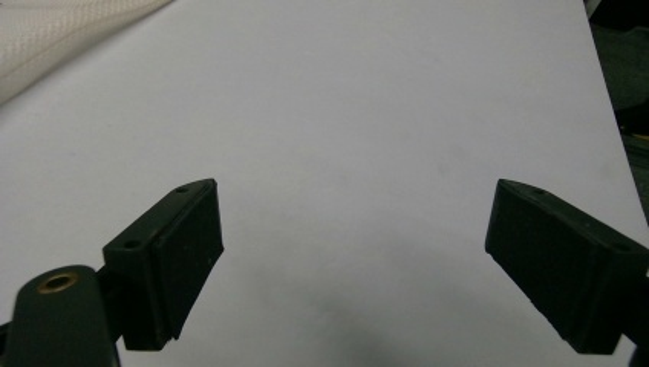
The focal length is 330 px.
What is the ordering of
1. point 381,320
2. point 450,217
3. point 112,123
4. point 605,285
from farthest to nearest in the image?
point 112,123, point 450,217, point 381,320, point 605,285

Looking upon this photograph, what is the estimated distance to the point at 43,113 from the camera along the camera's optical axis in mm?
207

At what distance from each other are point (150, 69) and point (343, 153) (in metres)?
0.156

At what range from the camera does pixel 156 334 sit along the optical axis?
0.066m

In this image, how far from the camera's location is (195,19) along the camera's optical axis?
0.278 m

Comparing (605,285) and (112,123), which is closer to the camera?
(605,285)

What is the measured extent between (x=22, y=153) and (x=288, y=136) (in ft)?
0.494

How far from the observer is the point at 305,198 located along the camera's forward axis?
17.3 centimetres

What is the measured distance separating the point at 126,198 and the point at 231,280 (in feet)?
0.245

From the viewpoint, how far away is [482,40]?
0.875 ft

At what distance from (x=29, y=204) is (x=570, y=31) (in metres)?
0.397

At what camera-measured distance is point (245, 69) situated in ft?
0.777

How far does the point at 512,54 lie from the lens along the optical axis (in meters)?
0.256

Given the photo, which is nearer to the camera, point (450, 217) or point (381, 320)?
point (381, 320)

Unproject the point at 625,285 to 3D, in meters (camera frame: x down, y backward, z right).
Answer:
(0.019, -0.063, 0.057)

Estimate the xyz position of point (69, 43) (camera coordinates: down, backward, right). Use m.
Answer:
(-0.106, -0.250, -0.193)

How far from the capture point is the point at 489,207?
17.2cm
